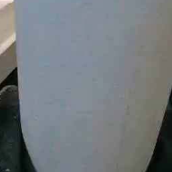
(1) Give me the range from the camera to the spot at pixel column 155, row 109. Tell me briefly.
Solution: About 0.067 m from the camera.
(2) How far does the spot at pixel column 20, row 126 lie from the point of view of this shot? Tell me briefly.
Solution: That's 0.072 m.
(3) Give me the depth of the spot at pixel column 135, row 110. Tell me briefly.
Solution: Around 0.063 m.
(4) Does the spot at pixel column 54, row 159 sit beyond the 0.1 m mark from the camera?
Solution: No
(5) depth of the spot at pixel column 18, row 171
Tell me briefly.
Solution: Its depth is about 0.066 m.
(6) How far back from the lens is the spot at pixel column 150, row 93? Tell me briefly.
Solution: Roughly 0.063 m.
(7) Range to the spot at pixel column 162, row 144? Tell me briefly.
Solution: Around 0.070 m.
